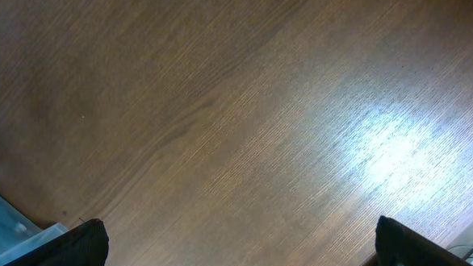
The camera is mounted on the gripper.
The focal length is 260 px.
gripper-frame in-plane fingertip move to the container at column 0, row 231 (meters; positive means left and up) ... (0.303, -0.180)
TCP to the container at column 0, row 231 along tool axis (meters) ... 0.183
